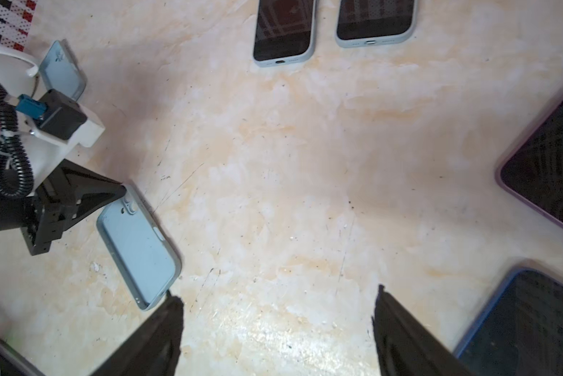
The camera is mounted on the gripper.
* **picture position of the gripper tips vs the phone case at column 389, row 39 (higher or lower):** Lower.
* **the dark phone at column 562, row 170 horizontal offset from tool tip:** 20 centimeters to the right.
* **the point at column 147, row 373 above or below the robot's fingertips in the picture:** Below.
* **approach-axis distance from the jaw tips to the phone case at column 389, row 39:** 19 centimeters.
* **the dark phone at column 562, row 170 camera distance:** 17 centimeters.
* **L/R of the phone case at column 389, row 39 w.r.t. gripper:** Right.
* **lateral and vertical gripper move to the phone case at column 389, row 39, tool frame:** 11 centimeters to the right / 9 centimeters up.
